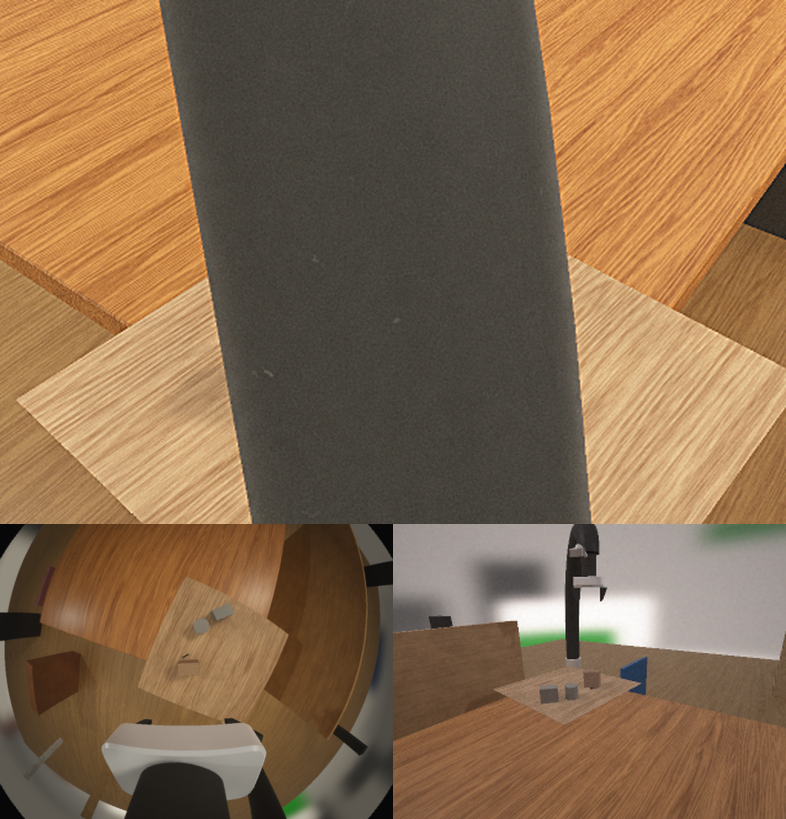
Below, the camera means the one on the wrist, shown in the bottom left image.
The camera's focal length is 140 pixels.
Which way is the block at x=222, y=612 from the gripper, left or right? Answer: Right for the block at x=222, y=612.
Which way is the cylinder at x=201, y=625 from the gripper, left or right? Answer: Right for the cylinder at x=201, y=625.
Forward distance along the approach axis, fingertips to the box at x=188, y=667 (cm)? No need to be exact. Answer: Estimated 26 centimeters.
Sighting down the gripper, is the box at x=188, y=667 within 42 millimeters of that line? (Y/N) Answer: Y
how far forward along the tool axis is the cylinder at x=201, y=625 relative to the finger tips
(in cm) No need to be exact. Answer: Still 28 centimeters.
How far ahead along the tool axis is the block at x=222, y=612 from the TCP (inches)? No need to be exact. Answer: Approximately 11 inches.
